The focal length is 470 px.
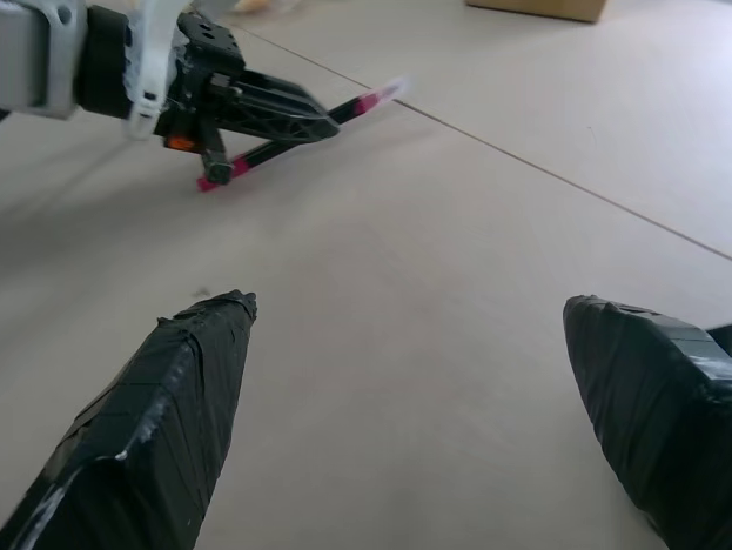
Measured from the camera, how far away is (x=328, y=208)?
0.866 feet

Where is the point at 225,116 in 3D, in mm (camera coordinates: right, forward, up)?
(-77, 250, 86)

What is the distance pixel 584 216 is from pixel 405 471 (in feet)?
0.568

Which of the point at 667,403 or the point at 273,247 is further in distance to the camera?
the point at 273,247

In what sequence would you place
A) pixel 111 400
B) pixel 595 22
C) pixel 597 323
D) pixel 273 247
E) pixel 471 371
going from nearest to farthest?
pixel 111 400 < pixel 597 323 < pixel 471 371 < pixel 273 247 < pixel 595 22

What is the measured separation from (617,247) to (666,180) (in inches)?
2.75

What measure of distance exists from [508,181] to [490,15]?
0.268m

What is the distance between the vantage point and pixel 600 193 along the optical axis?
0.265 meters

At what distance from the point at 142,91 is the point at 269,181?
3.41 inches

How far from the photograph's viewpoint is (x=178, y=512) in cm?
6.3

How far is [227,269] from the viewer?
237 mm

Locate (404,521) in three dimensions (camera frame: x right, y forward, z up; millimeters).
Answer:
(12, 139, -74)

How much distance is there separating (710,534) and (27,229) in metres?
0.322

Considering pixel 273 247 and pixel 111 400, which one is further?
pixel 273 247

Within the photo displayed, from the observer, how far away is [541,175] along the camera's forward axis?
27.8 centimetres

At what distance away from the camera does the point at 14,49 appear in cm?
19.6

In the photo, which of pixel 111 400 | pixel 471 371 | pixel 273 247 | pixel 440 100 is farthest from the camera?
pixel 440 100

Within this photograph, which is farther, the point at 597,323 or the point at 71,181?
the point at 71,181

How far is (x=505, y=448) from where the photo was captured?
164 mm

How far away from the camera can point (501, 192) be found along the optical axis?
270 millimetres

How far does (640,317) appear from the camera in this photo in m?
0.077

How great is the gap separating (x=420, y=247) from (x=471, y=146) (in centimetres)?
10.0

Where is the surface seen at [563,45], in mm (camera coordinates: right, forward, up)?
(171, 400, 199)
